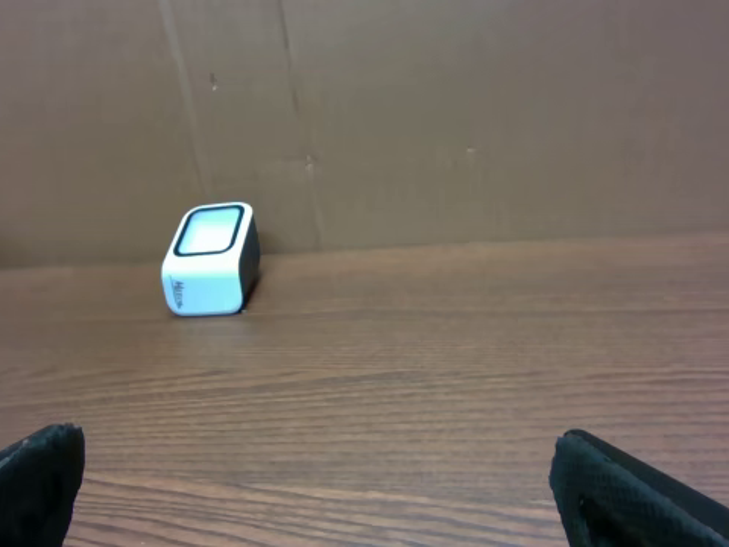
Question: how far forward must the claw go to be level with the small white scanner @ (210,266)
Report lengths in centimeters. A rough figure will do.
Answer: 40 cm.

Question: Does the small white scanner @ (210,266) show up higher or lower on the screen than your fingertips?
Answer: Higher.

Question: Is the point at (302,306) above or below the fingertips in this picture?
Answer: Above.

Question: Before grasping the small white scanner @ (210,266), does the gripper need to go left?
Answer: Yes.

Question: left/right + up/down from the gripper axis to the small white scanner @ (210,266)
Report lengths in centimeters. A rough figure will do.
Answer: Left: 12 cm, down: 14 cm.

